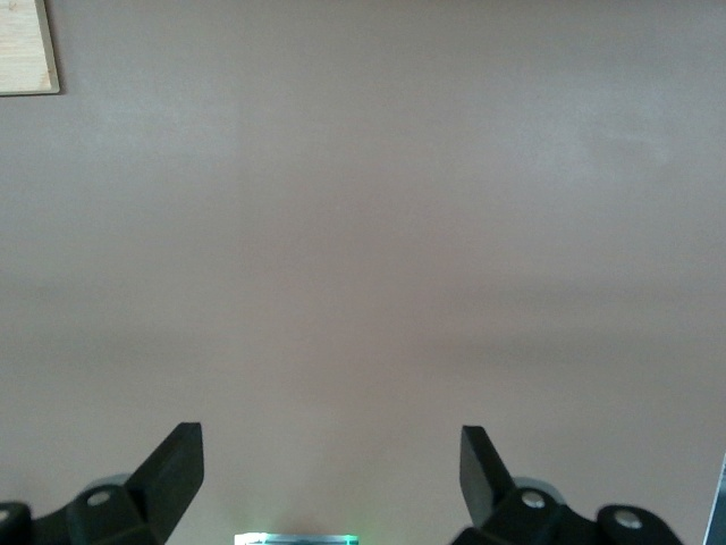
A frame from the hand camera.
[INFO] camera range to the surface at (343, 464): 673 mm
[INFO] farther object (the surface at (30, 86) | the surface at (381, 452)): the surface at (381, 452)
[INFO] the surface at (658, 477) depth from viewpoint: 695 mm
